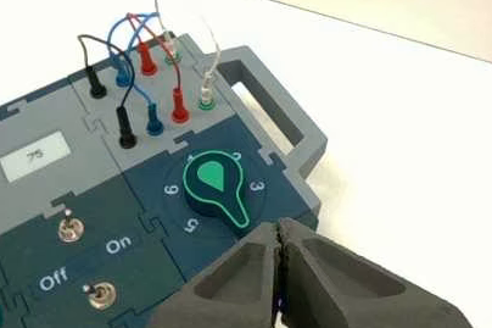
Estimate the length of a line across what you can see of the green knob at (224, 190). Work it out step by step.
True size: about 4.1 cm
Opposite edges: (186, 196), (246, 188)
Size in the image = sqrt((246 - 186)^2 + (196 - 188)^2) = 61 px
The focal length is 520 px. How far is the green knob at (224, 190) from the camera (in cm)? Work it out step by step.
Distance from the camera = focal length * true size / size in the image = 520 * 4.1 / 61 = 35.0 cm
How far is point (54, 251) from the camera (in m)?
0.347
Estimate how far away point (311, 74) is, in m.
0.531
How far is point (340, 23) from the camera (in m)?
0.572
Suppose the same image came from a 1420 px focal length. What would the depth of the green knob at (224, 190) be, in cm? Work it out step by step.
Distance from the camera = focal length * true size / size in the image = 1420 * 4.1 / 61 = 95.4 cm
